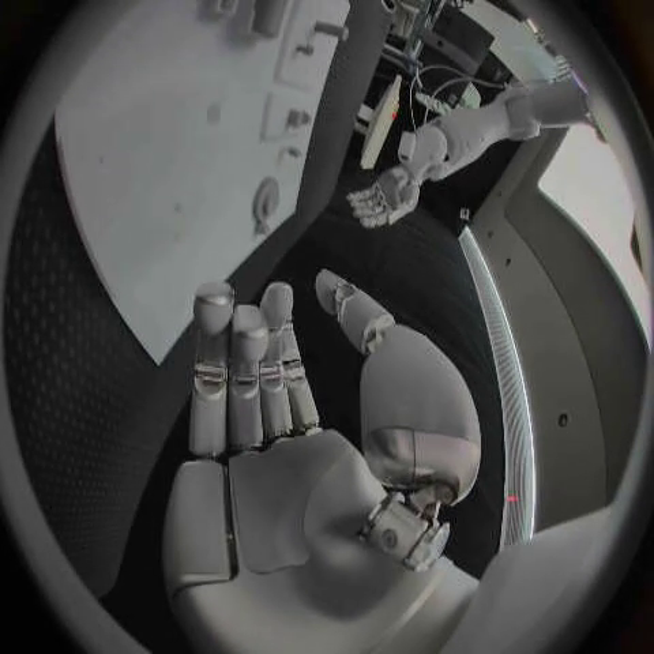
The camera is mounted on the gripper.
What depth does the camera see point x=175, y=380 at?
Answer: 9.2 inches.
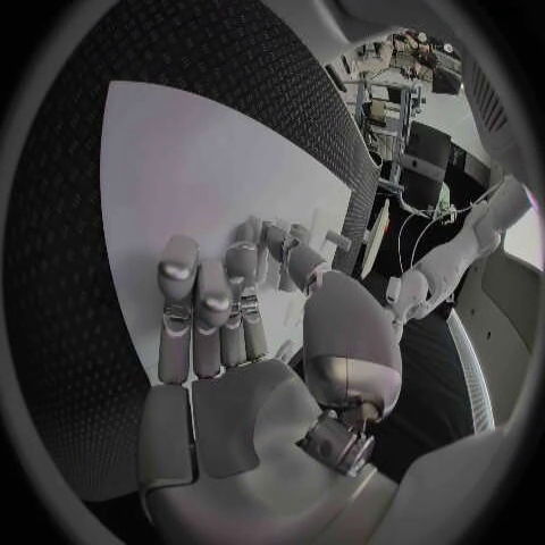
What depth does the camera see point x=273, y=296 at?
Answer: 8.2 inches.
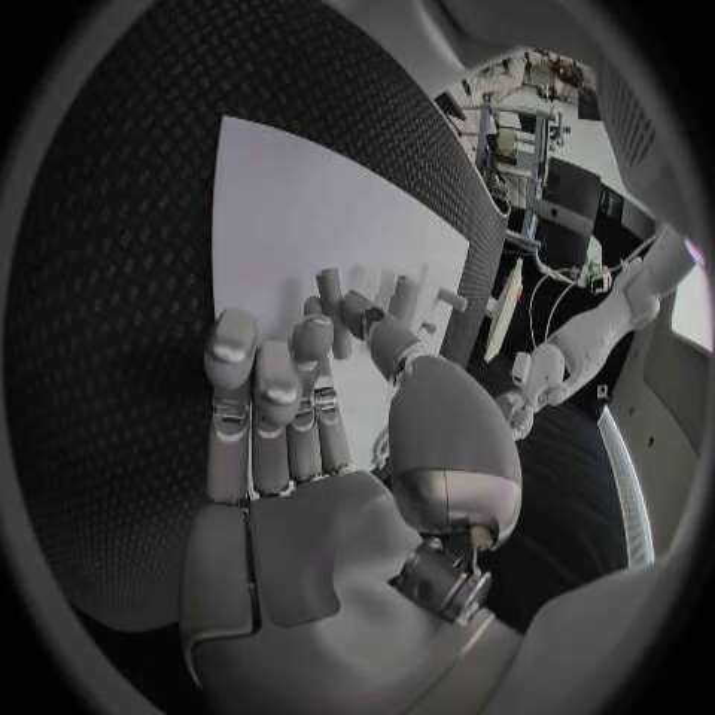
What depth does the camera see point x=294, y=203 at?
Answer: 4.3 inches.
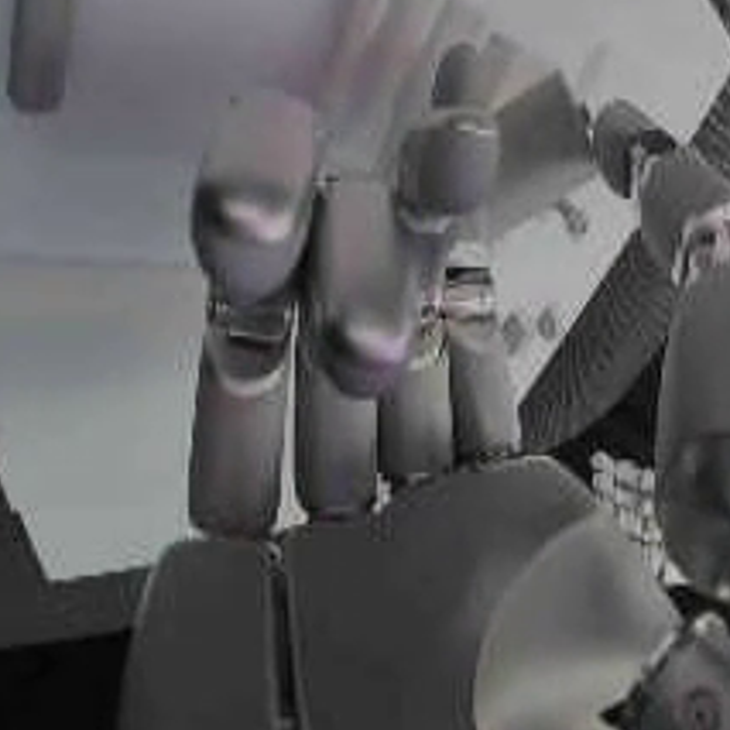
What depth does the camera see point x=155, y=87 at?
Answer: 4.5 inches.
